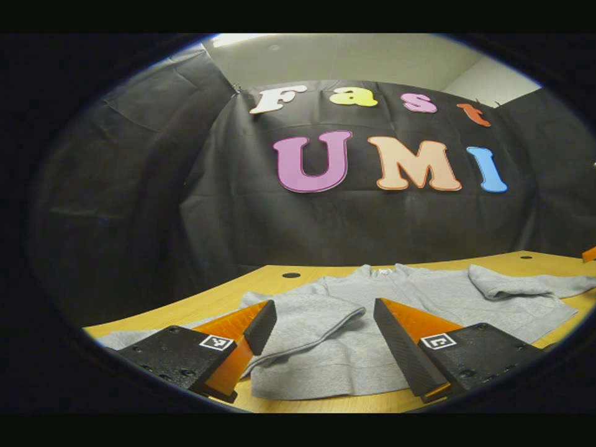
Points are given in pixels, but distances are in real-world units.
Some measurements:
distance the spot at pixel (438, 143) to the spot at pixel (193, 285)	124.7 centimetres
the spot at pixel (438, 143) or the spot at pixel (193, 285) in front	The spot at pixel (438, 143)
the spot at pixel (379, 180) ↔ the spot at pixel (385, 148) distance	15.6 centimetres
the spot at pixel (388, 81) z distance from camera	68.3 centimetres
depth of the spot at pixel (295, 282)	49.6 centimetres
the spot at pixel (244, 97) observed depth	77.4 centimetres
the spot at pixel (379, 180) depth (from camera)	64.5 centimetres
